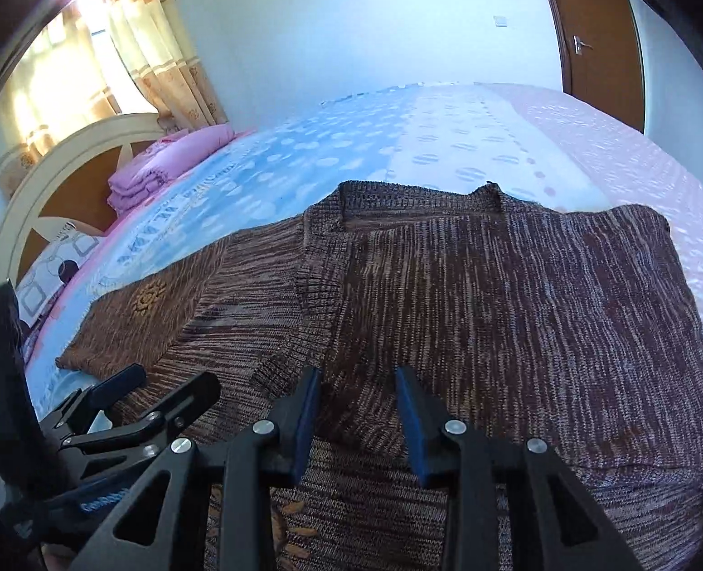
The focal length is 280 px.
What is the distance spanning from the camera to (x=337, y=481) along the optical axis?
3.52 inches

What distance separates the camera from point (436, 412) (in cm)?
7.8

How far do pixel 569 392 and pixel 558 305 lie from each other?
0.149 feet

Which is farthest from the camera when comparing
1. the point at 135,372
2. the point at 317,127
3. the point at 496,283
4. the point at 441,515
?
the point at 317,127

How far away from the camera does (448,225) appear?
16.8cm

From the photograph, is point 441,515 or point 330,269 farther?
point 330,269

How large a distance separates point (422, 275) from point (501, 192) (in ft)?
0.306

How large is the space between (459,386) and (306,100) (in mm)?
2326

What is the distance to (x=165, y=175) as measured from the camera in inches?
32.36

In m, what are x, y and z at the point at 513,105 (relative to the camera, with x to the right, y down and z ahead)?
(0.350, -0.406, 0.443)

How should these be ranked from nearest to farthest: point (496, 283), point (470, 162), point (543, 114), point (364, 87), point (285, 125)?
point (496, 283), point (470, 162), point (543, 114), point (285, 125), point (364, 87)

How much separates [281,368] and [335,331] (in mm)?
33

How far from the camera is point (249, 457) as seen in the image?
5.8 cm

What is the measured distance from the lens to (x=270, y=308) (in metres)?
0.174

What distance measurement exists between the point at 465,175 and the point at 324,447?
25.1cm

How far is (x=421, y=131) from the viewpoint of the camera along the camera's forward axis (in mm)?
360

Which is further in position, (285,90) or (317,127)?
(285,90)

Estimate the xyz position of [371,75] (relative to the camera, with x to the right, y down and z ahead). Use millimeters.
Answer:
(134, -1529, 1604)

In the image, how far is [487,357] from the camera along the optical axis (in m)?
0.110

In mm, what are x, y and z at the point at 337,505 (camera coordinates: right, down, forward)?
(-6, 84, 82)

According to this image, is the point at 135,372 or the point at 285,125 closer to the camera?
the point at 135,372

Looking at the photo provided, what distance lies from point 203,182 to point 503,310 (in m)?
0.631

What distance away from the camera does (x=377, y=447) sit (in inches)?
3.83
